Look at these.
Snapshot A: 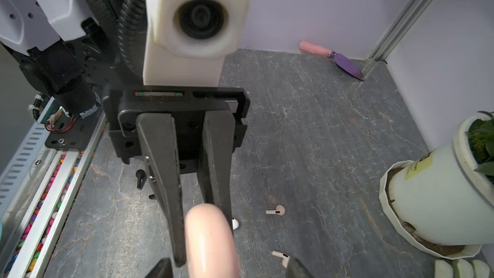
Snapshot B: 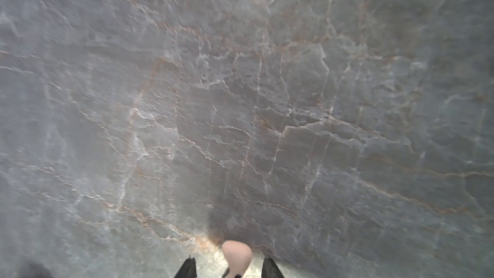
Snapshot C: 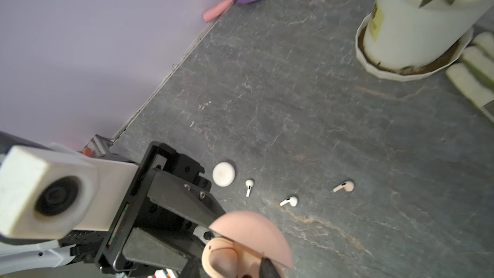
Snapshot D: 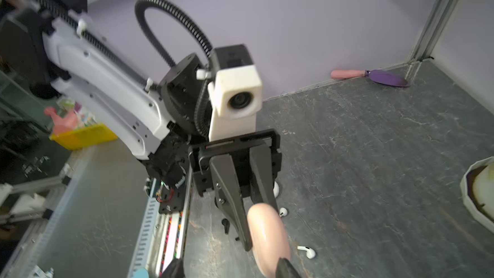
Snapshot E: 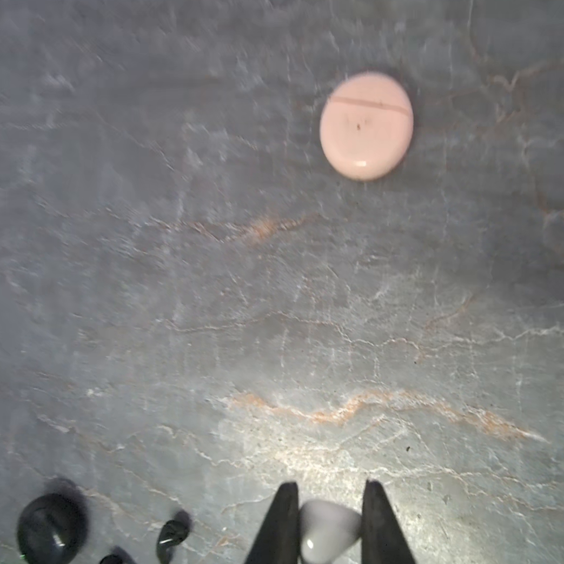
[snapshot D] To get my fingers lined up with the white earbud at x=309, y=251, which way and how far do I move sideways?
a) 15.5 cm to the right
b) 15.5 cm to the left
a
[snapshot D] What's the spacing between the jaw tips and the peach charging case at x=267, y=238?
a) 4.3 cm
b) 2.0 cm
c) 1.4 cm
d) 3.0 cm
a
